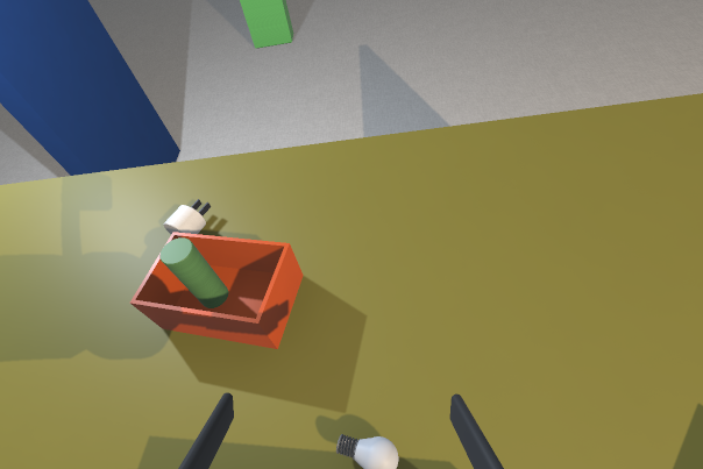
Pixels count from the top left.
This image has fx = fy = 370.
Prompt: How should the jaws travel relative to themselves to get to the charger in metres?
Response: 0.146 to the left / 0.060 up / 0.220 forward

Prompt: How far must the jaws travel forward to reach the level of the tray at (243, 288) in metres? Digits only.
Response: 0.178

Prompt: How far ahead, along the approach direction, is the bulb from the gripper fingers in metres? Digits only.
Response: 0.057

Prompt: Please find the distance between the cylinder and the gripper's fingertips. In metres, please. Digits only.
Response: 0.176

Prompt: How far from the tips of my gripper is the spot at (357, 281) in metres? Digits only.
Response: 0.171

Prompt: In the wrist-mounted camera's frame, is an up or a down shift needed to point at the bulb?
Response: down

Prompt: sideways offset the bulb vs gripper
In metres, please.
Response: 0.017 to the right

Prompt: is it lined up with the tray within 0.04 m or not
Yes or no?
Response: no

